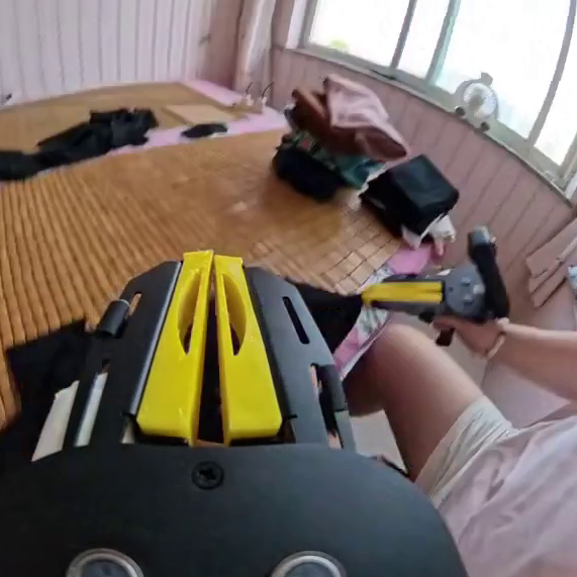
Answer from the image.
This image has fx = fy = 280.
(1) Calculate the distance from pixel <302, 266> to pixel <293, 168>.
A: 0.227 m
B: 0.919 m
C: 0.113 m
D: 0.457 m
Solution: D: 0.457 m
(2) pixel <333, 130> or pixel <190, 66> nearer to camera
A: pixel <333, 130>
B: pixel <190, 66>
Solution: A: pixel <333, 130>
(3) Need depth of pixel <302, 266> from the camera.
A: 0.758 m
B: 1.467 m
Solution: A: 0.758 m
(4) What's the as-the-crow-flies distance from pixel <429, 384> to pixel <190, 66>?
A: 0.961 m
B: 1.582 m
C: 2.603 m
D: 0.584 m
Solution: C: 2.603 m
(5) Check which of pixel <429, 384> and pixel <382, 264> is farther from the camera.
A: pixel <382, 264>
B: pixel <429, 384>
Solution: A: pixel <382, 264>
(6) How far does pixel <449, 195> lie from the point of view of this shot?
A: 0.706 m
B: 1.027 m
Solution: B: 1.027 m
